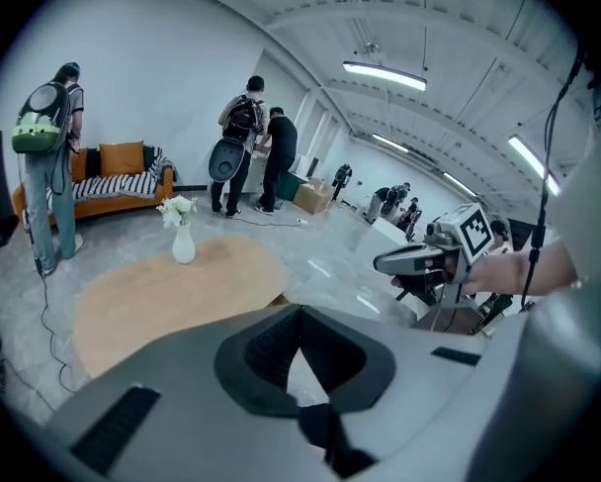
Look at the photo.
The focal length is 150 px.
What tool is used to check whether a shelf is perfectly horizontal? A spirit level
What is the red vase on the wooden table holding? The vase is white, not red, and it holds white flowers.
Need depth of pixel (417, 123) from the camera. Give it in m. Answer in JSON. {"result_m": 2.25}
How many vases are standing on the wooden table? There is one vase on the wooden table.
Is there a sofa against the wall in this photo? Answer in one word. Yes
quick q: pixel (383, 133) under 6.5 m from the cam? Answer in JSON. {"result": true}
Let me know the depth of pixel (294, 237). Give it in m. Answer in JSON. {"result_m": 2.07}
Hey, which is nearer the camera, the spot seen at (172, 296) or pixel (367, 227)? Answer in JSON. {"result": "spot seen at (172, 296)"}
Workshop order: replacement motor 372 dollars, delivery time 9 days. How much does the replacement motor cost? 372 dollars
